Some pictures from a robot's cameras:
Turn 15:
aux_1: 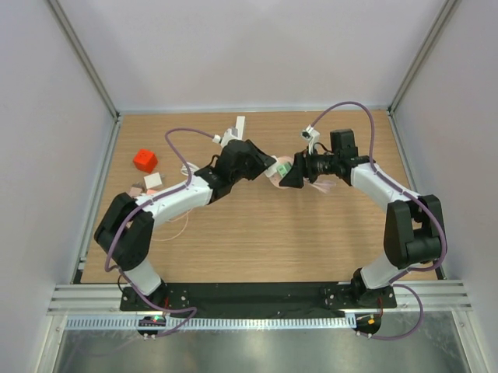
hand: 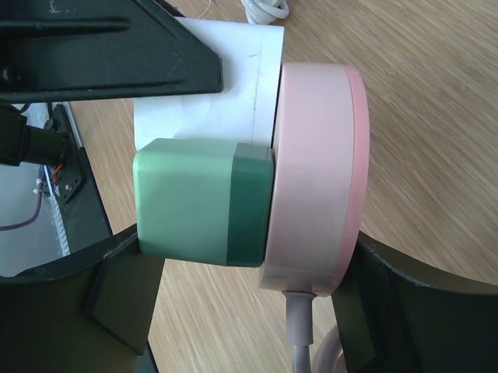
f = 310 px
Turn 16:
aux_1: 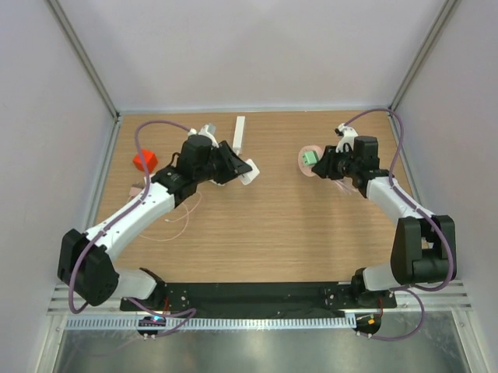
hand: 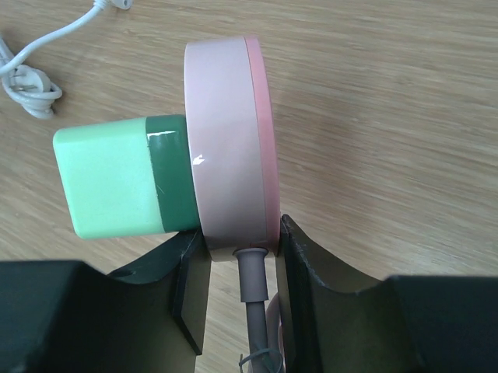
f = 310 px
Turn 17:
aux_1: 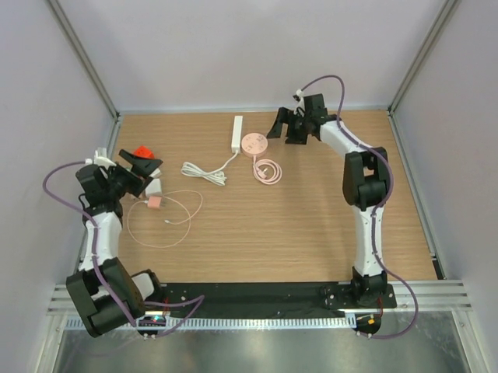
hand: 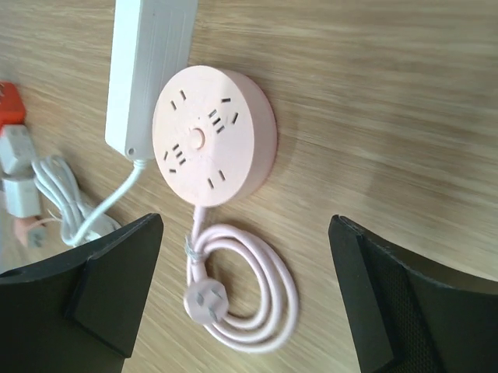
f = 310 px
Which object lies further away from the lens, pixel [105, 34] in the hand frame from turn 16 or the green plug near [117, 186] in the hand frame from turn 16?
Pixel [105, 34] in the hand frame from turn 16 lies farther out.
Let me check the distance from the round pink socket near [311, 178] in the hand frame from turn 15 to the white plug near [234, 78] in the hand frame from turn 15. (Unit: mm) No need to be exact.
~47 mm
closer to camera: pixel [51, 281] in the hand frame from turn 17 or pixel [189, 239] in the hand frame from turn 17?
Closer: pixel [51, 281] in the hand frame from turn 17
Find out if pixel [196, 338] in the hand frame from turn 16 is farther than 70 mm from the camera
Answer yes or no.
Yes.
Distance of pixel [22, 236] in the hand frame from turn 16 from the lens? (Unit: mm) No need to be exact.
It's about 375 mm away.
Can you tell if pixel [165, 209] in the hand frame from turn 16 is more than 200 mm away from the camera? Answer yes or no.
No.
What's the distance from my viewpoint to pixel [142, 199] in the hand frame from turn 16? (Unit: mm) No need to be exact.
Its depth is about 101 mm.
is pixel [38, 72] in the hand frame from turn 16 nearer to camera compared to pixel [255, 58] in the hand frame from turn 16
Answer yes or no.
No.
